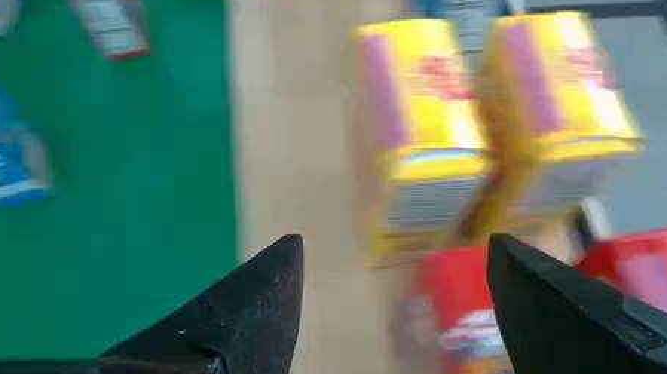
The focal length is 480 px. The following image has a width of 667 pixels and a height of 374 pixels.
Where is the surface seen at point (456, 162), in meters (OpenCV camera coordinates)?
(0.044, -0.009, 0.171)

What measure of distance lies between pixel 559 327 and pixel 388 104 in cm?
11.9

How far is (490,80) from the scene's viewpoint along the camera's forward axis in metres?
0.21

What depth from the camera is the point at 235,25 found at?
36.8cm

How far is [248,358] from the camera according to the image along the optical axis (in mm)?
68

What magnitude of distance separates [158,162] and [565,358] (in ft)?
1.52

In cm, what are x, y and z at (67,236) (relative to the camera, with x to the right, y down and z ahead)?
(-24.0, 4.5, 45.3)

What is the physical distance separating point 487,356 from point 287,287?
10.4 cm

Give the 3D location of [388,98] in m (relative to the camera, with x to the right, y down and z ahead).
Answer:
(0.021, -0.033, 0.181)

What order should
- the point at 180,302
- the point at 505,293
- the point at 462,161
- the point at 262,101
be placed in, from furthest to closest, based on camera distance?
the point at 180,302 → the point at 262,101 → the point at 462,161 → the point at 505,293

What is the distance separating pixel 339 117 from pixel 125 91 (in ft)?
0.99

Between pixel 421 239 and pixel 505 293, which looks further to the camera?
pixel 421 239

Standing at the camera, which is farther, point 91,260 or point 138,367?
point 91,260

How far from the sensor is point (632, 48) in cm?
154.2

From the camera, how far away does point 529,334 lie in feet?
0.28

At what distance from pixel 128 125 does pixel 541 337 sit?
498mm

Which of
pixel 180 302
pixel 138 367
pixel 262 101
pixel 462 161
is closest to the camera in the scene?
pixel 138 367

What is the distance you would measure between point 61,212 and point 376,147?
38.5 cm

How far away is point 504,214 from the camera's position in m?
0.22

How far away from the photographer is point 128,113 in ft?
1.68

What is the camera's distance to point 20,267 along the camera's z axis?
0.44 m

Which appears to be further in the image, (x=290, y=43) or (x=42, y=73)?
(x=42, y=73)

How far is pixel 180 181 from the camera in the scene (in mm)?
476
